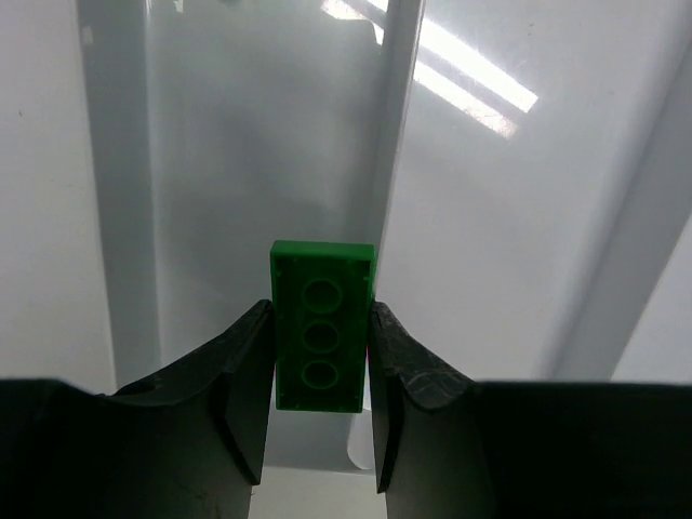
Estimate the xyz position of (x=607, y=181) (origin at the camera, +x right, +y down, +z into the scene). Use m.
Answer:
(0.105, -0.032, 0.164)

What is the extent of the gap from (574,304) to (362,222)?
103mm

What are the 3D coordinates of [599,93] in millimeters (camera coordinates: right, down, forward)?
(94, -61, 151)

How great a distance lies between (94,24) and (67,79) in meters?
0.02

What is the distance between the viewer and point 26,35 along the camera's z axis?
0.14 meters

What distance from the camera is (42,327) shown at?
194 millimetres

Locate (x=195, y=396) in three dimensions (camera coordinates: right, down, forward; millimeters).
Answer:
(-22, 21, 67)

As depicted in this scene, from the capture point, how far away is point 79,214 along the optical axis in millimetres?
171

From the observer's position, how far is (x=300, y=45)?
14.5 centimetres

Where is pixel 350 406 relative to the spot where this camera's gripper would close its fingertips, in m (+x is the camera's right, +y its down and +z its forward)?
(0.010, 0.033, -0.001)

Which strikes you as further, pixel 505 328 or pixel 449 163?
pixel 505 328

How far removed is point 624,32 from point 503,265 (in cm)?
9.1

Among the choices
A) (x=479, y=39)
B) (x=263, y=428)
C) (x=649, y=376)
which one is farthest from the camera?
(x=649, y=376)

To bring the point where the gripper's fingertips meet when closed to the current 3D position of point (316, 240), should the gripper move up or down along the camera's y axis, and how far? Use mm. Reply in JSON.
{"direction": "up", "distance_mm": 26}

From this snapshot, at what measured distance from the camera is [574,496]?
0.093ft

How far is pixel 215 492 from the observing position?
7.7 centimetres

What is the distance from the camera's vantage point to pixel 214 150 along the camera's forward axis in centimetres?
16.0

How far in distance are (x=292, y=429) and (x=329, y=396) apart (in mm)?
84

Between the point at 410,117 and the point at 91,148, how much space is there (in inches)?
4.75

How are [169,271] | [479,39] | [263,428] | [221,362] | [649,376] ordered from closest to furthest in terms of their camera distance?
[221,362] → [263,428] → [479,39] → [169,271] → [649,376]

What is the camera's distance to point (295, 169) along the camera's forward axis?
0.534ft

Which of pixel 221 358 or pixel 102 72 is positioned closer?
pixel 221 358

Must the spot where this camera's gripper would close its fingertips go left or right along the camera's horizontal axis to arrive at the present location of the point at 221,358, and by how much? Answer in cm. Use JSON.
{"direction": "left", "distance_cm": 2.0}

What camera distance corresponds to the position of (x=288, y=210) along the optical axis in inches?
6.67

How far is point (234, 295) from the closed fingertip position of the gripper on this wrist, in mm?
54

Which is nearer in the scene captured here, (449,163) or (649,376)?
(449,163)
